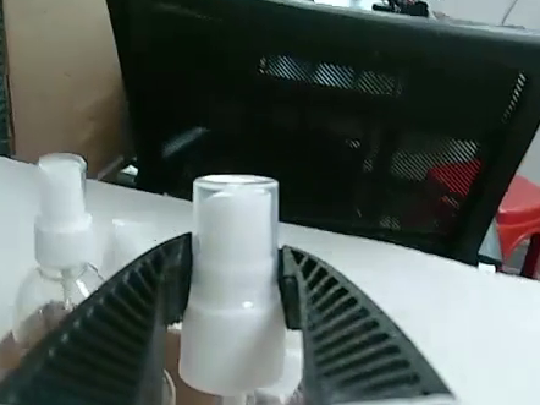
the surface at (490, 364) to the surface at (77, 127) dist ... 0.953m
sensor-to-surface at (516, 367) distance ... 0.365m
the black chair at (352, 113) range from camera ... 0.595m
the surface at (175, 111) depth from viewpoint ... 0.658m
the surface at (490, 364) depth estimate ... 0.366m
the surface at (481, 54) → the black chair at (352, 113) length ... 0.138m
